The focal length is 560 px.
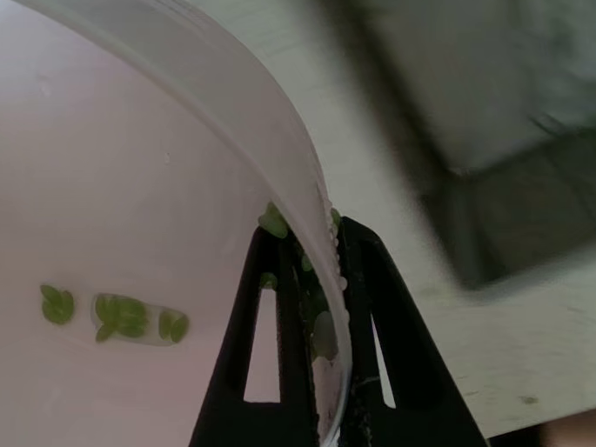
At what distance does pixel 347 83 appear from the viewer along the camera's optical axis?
0.353 metres

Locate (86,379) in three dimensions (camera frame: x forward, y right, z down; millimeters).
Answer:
(181, -70, 52)

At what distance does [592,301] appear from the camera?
0.351 metres

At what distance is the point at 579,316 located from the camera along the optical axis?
1.161 ft

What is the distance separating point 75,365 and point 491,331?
0.896 ft

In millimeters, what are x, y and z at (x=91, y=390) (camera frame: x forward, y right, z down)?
(179, -68, 55)

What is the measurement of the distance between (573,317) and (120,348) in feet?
0.938

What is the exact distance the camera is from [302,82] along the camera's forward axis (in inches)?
13.77

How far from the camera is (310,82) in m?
0.349

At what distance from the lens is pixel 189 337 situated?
184 millimetres

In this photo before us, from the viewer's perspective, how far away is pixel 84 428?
0.173 meters

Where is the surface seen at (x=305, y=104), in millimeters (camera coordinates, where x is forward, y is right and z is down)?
(352, 4, -73)

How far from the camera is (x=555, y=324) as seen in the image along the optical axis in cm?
35.8

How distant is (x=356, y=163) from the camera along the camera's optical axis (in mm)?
360
